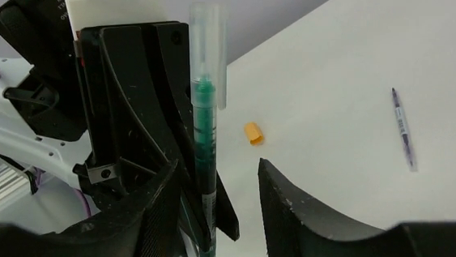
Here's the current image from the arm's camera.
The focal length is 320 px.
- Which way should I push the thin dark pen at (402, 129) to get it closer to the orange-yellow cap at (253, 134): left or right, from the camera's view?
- Left
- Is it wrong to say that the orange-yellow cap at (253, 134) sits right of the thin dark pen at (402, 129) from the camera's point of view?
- Yes
